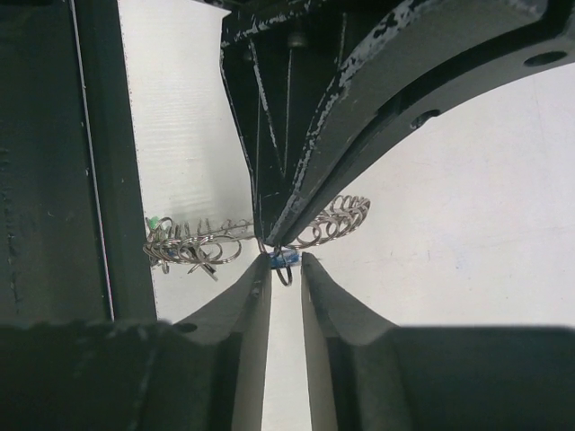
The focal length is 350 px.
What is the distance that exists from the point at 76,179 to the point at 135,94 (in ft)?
0.28

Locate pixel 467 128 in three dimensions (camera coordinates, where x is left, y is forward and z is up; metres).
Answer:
(-0.195, 0.379, 0.100)

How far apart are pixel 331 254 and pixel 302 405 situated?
14.0 centimetres

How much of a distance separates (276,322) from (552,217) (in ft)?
1.12

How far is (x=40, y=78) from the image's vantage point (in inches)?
10.98

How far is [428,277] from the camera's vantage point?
35.7 cm

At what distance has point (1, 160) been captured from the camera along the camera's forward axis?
0.27 meters

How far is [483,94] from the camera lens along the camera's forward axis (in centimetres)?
38.8

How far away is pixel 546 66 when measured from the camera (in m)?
0.09

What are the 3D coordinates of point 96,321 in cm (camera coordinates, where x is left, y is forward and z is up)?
(15.4, 28.0, -8.1)

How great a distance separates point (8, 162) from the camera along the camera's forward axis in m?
0.27

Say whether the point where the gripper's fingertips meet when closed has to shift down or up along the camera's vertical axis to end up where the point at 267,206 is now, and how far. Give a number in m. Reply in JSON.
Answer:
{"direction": "up", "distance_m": 0.023}

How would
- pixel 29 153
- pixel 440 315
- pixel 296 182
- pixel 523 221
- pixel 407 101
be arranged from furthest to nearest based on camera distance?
pixel 523 221, pixel 440 315, pixel 29 153, pixel 296 182, pixel 407 101

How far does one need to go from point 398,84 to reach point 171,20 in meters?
0.30

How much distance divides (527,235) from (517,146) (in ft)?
0.33

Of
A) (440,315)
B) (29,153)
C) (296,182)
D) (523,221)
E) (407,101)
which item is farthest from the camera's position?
(523,221)

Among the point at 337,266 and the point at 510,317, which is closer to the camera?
the point at 337,266

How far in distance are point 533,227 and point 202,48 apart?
399 millimetres

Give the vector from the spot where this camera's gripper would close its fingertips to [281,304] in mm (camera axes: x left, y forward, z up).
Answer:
(5, 169, -59)

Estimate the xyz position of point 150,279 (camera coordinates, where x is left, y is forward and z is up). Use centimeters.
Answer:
(11.6, 29.4, -5.0)

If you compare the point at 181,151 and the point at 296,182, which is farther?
the point at 181,151

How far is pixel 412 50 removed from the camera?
0.245ft

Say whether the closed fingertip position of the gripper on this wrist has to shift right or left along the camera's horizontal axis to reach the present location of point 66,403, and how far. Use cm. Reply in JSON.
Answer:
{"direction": "left", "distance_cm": 1.7}

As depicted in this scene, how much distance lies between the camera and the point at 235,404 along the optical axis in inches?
2.45

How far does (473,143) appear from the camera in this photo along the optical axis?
0.38 metres

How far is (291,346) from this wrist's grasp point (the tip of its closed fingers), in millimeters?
195

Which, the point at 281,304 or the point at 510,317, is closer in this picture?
the point at 281,304
